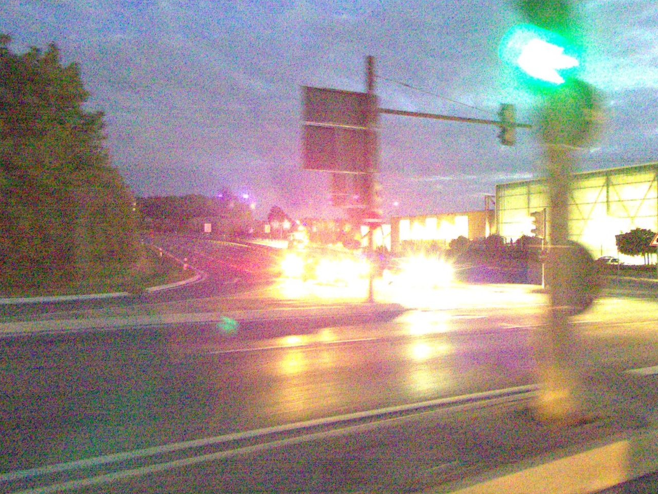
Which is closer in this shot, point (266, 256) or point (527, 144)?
point (527, 144)

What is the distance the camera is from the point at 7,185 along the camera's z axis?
2116 centimetres

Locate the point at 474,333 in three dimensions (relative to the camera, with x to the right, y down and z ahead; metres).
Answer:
(2.78, 1.58, 9.54)

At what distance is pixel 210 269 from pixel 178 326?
29.8 metres

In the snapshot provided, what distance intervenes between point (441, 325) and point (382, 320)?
51.6 inches

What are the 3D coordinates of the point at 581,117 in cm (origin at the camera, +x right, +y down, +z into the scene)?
(204, -100, 398)

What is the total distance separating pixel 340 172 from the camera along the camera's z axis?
1466 cm

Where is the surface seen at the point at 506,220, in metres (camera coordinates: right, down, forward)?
(26.61, -3.81, 74.64)

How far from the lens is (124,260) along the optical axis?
129 ft

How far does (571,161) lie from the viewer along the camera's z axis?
12.8 feet

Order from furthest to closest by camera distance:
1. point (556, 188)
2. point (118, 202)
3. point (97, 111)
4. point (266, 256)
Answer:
point (266, 256), point (118, 202), point (97, 111), point (556, 188)

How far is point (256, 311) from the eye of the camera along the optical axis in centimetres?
1214

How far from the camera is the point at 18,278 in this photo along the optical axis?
70.8 ft

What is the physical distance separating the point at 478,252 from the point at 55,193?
3964 cm

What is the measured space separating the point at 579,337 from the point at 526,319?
266cm

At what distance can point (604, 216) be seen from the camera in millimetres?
61052

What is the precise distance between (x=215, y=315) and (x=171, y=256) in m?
46.3

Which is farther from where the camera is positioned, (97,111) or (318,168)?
(97,111)

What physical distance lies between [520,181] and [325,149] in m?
64.4

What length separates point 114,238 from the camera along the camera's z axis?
3549 cm

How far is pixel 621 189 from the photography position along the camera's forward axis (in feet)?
194

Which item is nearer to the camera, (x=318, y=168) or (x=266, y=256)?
(x=318, y=168)

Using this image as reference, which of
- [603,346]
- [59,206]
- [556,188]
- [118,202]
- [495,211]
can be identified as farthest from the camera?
[495,211]
